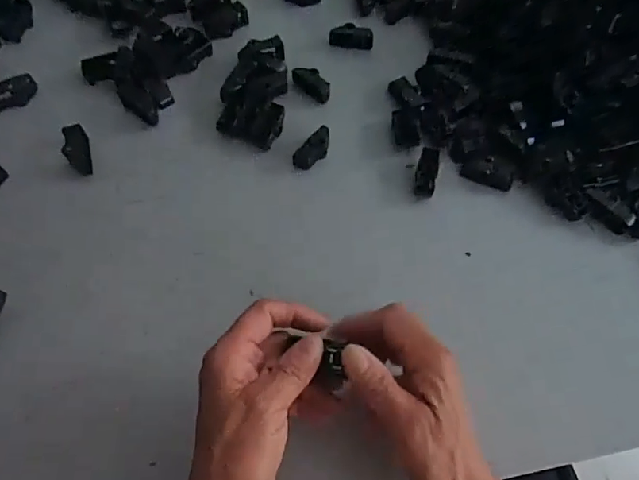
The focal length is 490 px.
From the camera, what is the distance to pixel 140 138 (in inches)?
18.45

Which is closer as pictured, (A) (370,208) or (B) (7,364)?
(B) (7,364)

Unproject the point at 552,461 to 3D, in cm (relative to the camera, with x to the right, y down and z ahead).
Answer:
(16.4, 15.6, 34.3)

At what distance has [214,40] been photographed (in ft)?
1.73

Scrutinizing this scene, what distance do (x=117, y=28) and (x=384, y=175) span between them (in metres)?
0.34

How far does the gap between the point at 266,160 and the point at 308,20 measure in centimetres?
20.5

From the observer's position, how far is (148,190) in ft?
1.44

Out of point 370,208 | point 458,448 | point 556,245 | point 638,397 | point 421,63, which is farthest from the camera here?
point 421,63

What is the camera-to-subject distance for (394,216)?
0.45m

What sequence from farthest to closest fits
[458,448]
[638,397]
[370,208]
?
1. [370,208]
2. [638,397]
3. [458,448]

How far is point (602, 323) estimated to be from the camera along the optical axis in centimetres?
37.4

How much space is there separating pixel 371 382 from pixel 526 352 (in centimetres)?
17.1

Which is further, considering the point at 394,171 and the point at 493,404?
the point at 394,171

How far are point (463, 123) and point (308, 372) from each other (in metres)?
0.29

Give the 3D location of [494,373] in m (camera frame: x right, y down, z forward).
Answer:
(0.140, 0.106, 0.388)

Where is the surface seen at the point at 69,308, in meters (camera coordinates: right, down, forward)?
(-0.198, 0.054, 0.384)

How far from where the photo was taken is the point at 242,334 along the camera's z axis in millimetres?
285

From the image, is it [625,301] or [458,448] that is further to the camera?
[625,301]

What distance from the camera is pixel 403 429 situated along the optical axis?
10.40 inches

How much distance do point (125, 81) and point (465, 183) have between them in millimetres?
344

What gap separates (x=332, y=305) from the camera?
433 mm

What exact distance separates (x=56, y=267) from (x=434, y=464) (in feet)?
1.06

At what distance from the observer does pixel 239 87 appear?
0.48 metres
